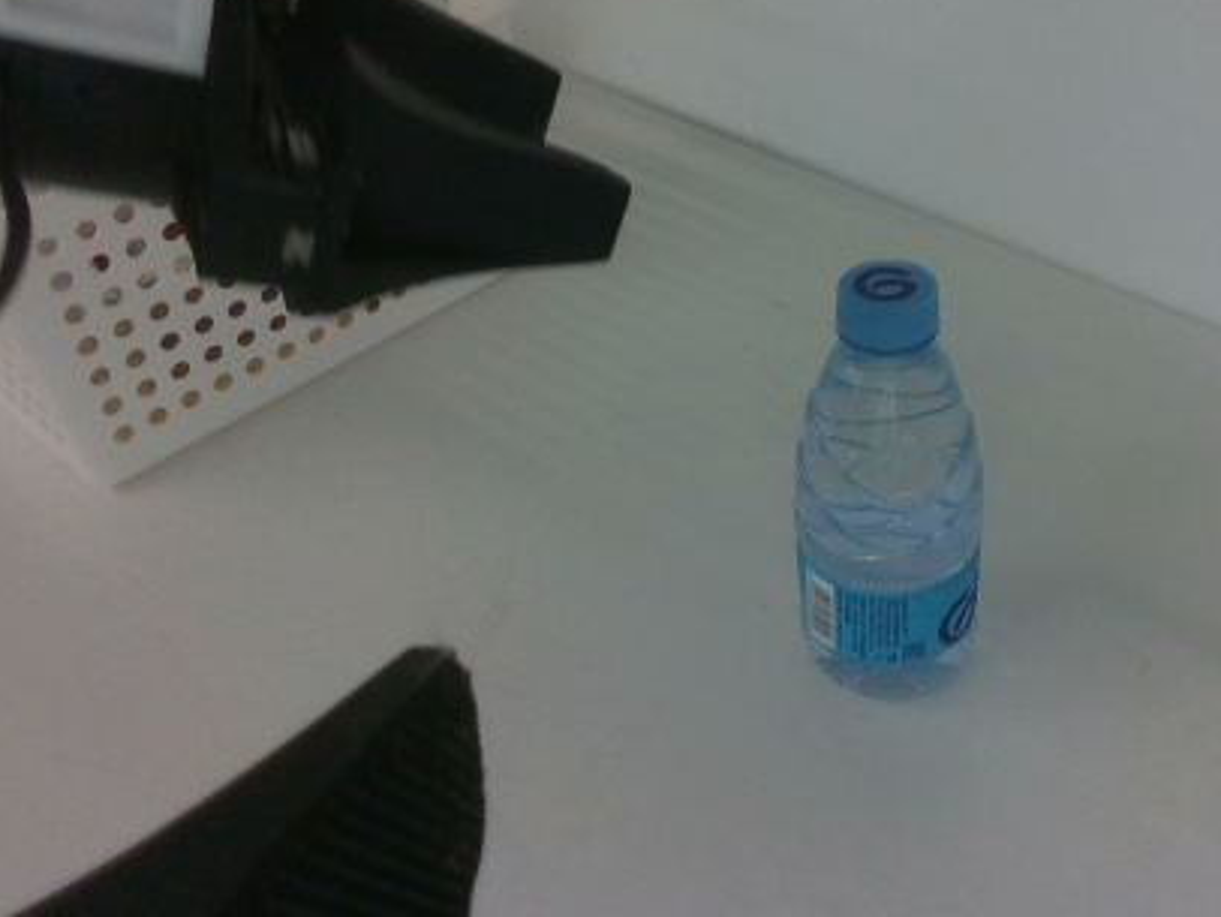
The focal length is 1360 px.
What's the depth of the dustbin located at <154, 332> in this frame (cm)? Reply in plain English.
Seen from the camera, the dustbin located at <154, 332> lies at a depth of 56.0 cm.
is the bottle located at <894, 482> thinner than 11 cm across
Yep.
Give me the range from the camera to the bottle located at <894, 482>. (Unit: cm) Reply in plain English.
Seen from the camera, the bottle located at <894, 482> lies at a depth of 43.7 cm.
